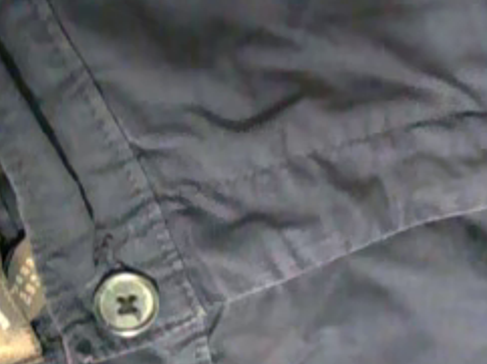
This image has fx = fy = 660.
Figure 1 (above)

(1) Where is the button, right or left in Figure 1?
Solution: left
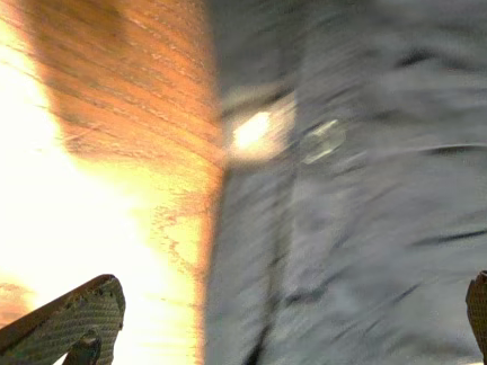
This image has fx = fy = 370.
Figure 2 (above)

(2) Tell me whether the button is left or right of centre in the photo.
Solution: right
